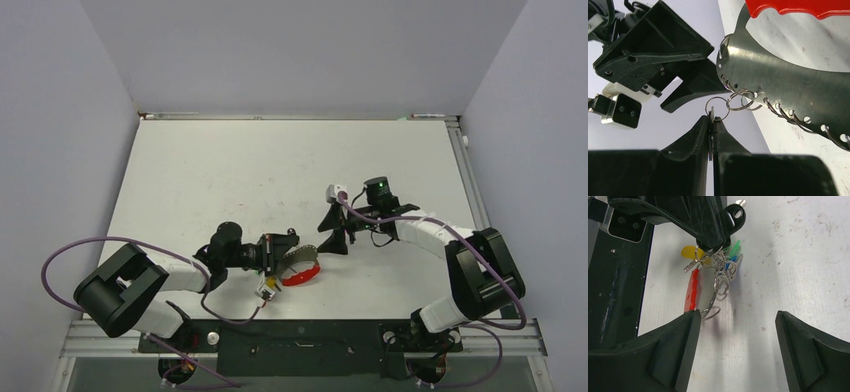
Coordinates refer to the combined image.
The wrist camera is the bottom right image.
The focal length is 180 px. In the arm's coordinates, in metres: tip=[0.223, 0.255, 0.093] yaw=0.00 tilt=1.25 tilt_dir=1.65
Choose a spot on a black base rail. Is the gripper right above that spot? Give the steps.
Black base rail: pixel (606, 298)
Going straight down, the gripper lands at: (755, 331)
Offset right in the picture: about -0.260 m
Offset up in the picture: about 0.067 m
Picture right, in the arm's axes = (cos(yaw), sin(yaw)) = (cos(0.00), sin(0.00)) = (1.000, 0.000)
Picture up, in the arm's axes = (-sin(yaw), cos(yaw)) = (0.000, 1.000)
Move = offset right * picture right + offset up * picture up = -0.260 * (1.000, 0.000) + 0.067 * (0.000, 1.000) = (-0.260, 0.067) m
New position = tip + move = (0.223, 0.255) + (-0.260, 0.067) = (-0.037, 0.322) m
Length of the move = sqrt((-0.260)^2 + 0.067^2) = 0.268 m
Lined up (within 0.02 m)? 0.268 >= 0.02, so no
